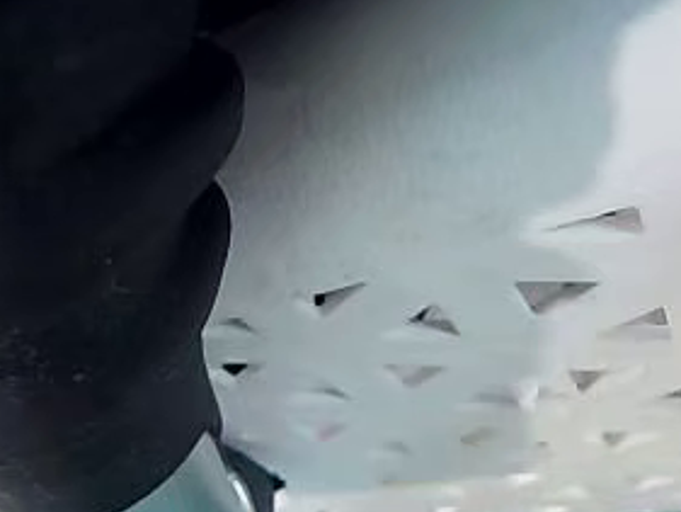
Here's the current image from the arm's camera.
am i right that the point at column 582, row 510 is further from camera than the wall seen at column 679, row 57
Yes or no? Yes
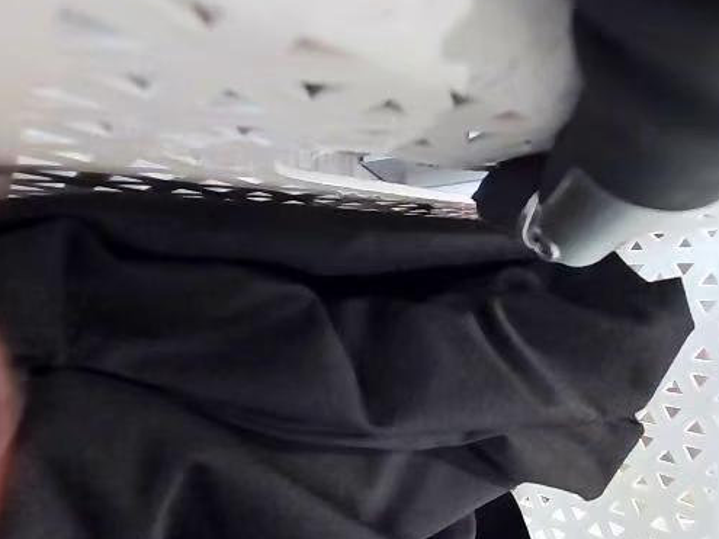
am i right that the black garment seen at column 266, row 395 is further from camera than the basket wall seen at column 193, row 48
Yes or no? Yes
